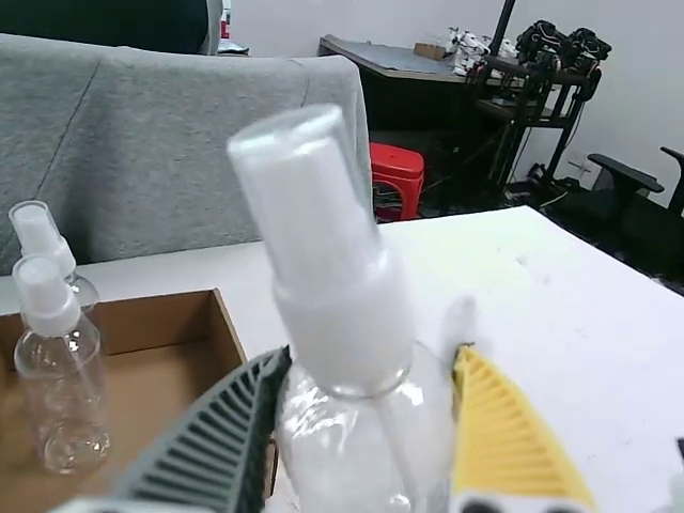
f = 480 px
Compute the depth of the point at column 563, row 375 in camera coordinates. Approx. 1.3 feet
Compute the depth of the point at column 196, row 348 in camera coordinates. Approx. 1.2 feet
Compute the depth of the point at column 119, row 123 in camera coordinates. Approx. 1.3 feet
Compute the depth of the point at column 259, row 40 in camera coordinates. Approx. 6.6 feet
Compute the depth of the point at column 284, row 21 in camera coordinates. Approx. 6.6 feet
